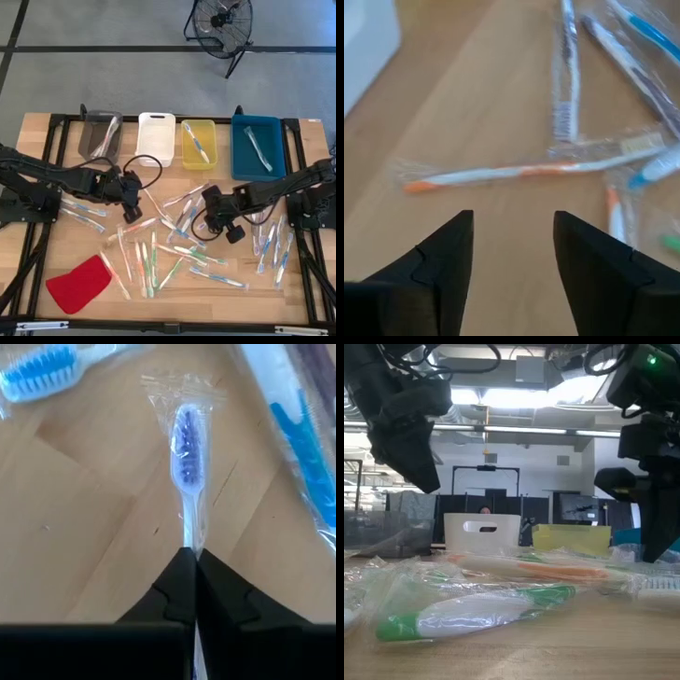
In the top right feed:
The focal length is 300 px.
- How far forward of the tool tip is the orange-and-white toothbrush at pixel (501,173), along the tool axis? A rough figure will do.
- ~10 cm
